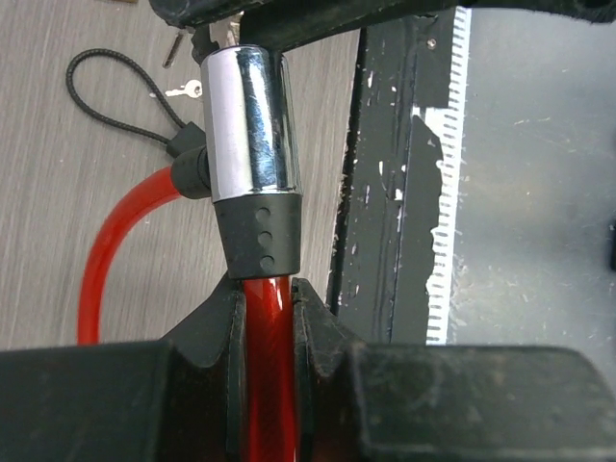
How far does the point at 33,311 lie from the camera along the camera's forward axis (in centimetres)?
31.8

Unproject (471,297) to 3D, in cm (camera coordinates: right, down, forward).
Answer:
(17.7, 7.3, 46.1)

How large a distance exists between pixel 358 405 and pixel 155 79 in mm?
390

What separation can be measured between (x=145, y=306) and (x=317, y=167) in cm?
20.6

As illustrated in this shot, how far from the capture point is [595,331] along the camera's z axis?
1.698 ft

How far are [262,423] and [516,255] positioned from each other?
1.503ft

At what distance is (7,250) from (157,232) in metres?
0.12

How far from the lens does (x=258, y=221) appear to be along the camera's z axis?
0.345 ft

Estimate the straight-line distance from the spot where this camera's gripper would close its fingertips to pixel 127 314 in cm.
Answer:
24.5

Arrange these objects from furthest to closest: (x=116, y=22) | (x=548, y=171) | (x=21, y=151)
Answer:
(x=548, y=171) > (x=116, y=22) > (x=21, y=151)

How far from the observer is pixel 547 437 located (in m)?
0.03

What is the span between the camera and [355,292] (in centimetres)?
41.7

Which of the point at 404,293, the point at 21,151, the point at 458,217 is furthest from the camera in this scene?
the point at 458,217

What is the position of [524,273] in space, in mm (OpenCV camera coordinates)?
(247, 49, 488)

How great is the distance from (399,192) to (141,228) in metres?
0.26

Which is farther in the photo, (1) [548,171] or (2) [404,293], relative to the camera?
(1) [548,171]

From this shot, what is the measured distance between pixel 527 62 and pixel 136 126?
466 millimetres

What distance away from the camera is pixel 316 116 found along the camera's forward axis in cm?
41.9

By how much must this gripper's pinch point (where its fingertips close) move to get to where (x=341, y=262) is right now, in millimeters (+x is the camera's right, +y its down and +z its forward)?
(44, 12, 268)

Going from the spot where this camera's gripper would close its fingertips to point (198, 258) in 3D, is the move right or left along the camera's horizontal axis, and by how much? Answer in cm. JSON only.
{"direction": "left", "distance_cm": 8.6}

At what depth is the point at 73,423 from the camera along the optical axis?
30 mm

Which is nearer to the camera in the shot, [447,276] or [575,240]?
[447,276]

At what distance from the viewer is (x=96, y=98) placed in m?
0.35

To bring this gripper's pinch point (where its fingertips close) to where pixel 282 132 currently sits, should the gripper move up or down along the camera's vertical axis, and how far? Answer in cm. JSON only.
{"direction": "up", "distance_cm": 4.5}

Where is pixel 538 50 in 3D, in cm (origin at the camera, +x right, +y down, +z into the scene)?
(28.6, -22.5, 53.0)

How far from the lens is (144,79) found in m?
0.36

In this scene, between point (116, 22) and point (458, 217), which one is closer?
point (116, 22)
